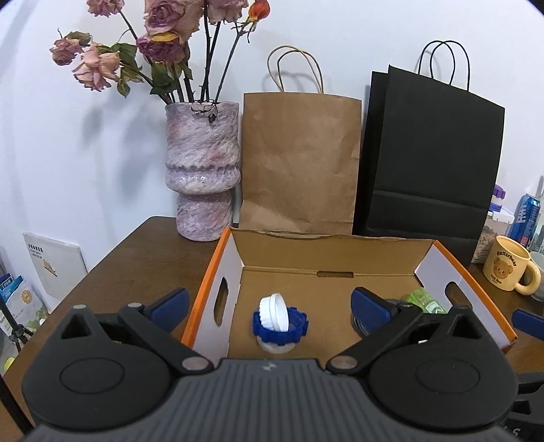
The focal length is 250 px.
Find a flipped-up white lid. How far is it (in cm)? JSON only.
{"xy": [277, 321], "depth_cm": 21.8}
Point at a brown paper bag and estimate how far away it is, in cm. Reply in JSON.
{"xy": [299, 163], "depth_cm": 41.5}
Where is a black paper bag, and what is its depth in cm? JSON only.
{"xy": [428, 160], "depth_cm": 34.0}
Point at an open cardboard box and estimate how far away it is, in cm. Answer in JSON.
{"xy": [326, 253], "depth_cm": 36.6}
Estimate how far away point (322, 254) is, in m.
0.367
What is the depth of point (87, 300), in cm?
27.8
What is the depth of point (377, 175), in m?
0.363
